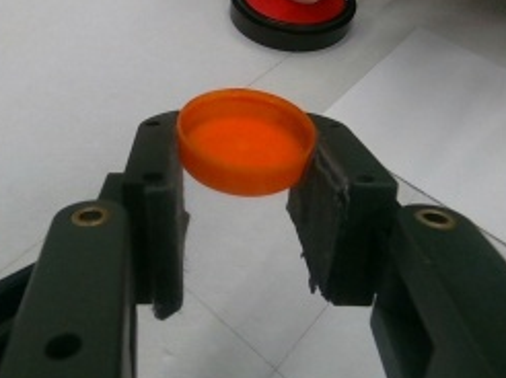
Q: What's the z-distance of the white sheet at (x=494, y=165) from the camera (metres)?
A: 0.196 m.
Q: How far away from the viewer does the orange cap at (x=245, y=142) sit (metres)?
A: 0.108 m.
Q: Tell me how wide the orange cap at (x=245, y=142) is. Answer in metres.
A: 0.031 m.
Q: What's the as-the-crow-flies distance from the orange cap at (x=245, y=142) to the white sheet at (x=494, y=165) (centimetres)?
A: 14.7 cm.
